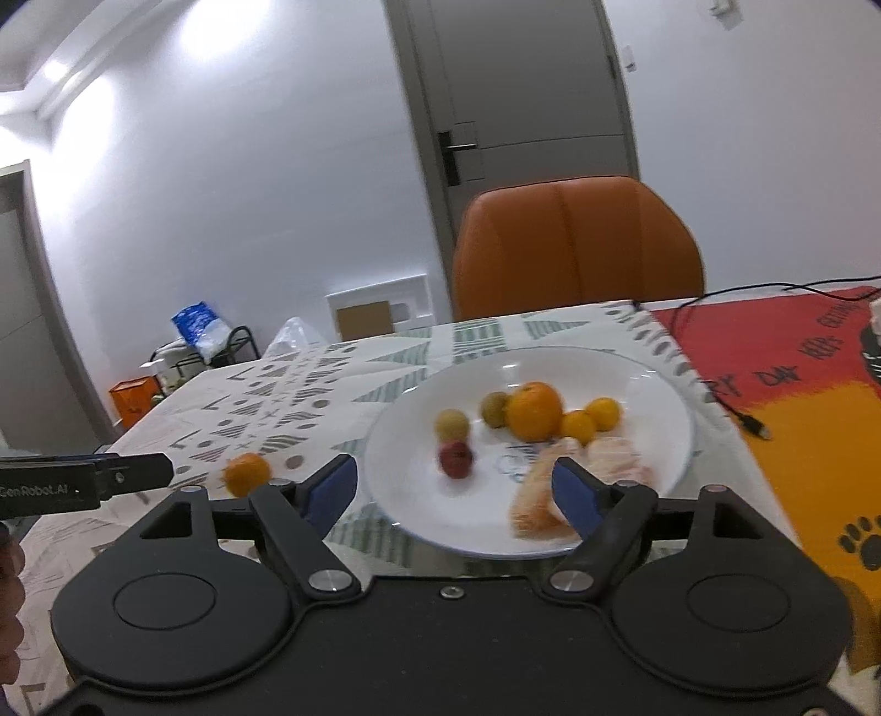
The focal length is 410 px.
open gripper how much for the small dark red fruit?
2.2 centimeters.
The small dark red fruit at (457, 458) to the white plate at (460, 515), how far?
3.7 centimeters.
